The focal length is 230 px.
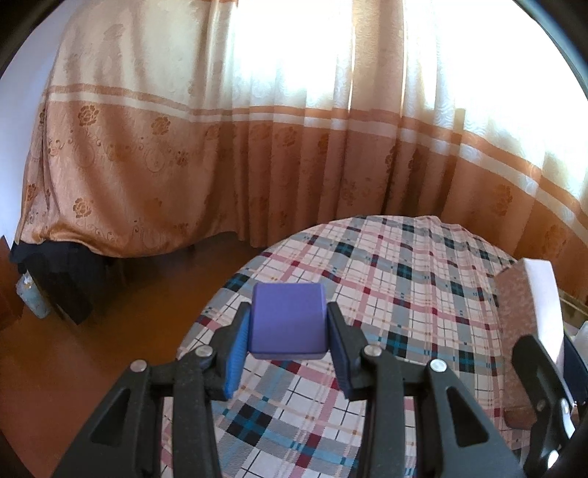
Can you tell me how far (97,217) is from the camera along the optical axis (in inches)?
23.83

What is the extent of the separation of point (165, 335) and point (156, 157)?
0.73m

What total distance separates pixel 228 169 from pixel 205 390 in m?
1.11

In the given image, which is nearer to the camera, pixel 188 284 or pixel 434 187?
pixel 434 187

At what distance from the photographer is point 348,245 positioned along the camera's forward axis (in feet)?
0.91

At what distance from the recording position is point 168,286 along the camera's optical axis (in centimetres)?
100.2

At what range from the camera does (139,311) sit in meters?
0.86

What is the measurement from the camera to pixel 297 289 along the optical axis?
117 mm

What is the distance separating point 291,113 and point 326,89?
17.1 centimetres

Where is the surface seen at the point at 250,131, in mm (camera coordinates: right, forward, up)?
(-161, 860, 519)

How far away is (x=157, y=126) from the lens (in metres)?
0.67

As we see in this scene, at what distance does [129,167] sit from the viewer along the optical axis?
64.5 cm

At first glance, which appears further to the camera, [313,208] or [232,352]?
[313,208]

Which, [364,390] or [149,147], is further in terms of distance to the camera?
[149,147]

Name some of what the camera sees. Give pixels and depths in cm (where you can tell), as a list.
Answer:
- plaid tablecloth [404,294]: 22.1 cm
- white box [529,320]
- purple block [287,322]: 10.6 cm

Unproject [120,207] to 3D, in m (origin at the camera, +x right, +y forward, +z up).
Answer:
(-0.638, 0.675, 0.172)

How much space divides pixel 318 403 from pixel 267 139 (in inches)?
34.85

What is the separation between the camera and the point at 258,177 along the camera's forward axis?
3.103 feet
